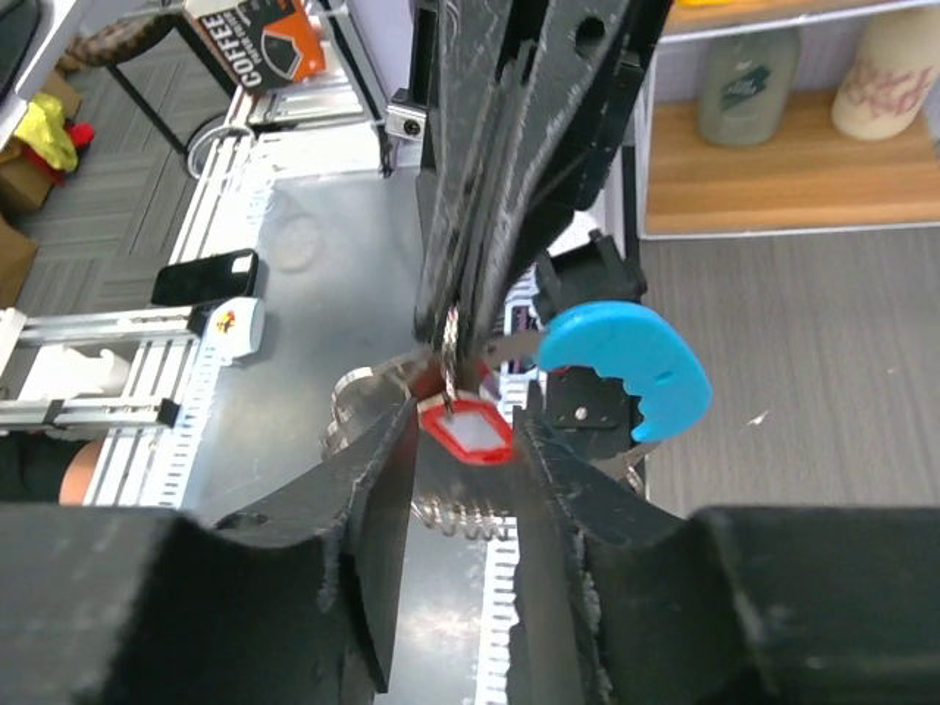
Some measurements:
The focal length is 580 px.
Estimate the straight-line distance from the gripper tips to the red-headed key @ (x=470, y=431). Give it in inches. About 0.3 in from the red-headed key @ (x=470, y=431).
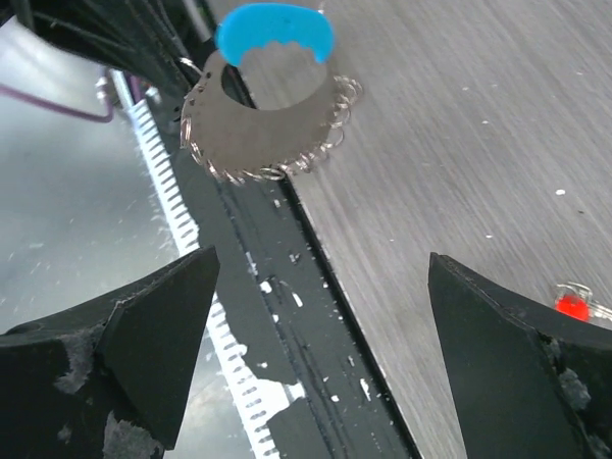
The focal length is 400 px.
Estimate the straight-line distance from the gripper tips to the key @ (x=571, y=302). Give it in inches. About 9.1 in from the key @ (x=571, y=302).
